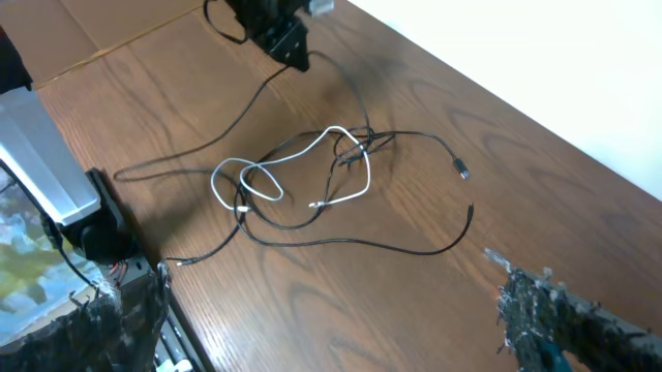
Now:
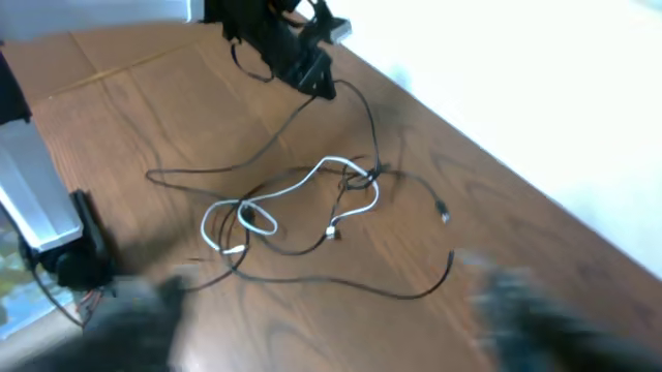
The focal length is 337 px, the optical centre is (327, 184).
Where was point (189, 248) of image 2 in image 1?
[206, 217]
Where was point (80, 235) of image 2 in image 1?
[98, 206]
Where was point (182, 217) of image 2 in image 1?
[197, 188]
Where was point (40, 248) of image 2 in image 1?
[63, 222]
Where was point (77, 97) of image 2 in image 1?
[81, 77]
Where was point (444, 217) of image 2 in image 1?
[462, 172]
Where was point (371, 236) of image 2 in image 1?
[388, 195]
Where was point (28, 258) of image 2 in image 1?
[53, 235]
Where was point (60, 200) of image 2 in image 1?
[75, 174]
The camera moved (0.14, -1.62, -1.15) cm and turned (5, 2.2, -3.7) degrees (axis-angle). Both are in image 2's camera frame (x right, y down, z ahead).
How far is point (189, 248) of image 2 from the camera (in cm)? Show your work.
In image 1: (206, 217)
Lens distortion: small
Without the rotation = (206, 217) rotated by (-5, -2.2, 3.7) degrees = (187, 239)
Disparity in y = 239 - 248 = -9 px, too small to triangulate
Estimated depth ≈ 61.4 cm
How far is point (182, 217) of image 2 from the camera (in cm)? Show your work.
In image 1: (197, 188)
Lens distortion: small
Without the rotation = (197, 188) rotated by (-5, -2.2, 3.7) degrees = (180, 209)
Disparity in y = 209 - 217 = -8 px, too small to triangulate
Estimated depth ≈ 65.0 cm
